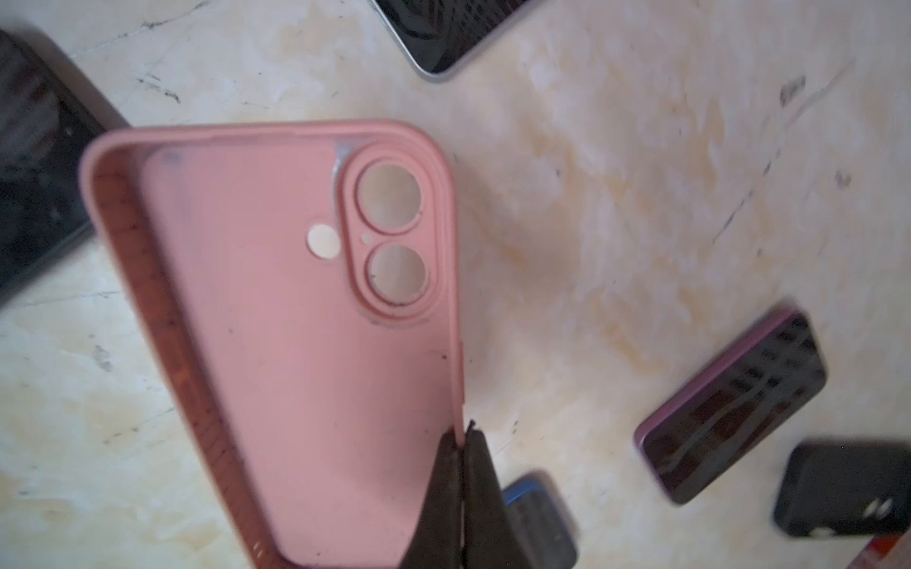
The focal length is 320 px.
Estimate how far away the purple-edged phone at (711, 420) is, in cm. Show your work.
Actual size ~ 14.4 cm
Opposite edges: (652, 471), (812, 336)
Apparent size = sqrt((812 - 652)**2 + (471 - 336)**2) = 209 px
Depth = focal length * actual size / apparent size = 320 * 14.4 / 209 = 22.0 cm
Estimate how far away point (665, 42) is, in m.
0.18
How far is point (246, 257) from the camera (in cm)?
8.4
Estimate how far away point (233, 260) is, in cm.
8.4
